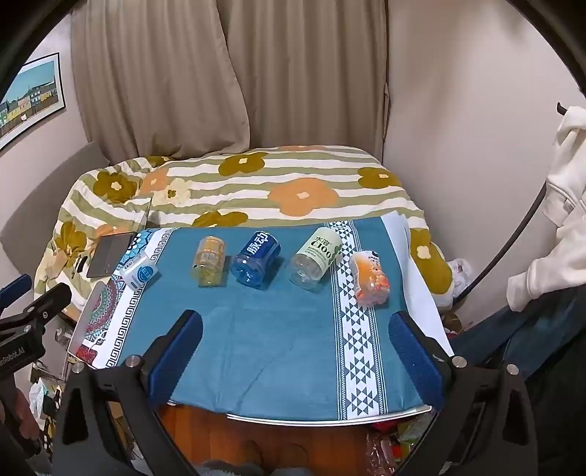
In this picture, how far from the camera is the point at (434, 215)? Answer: around 0.912 m
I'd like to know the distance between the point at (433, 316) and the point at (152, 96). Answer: around 1.774 m
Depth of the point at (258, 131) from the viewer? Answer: around 1.360 m
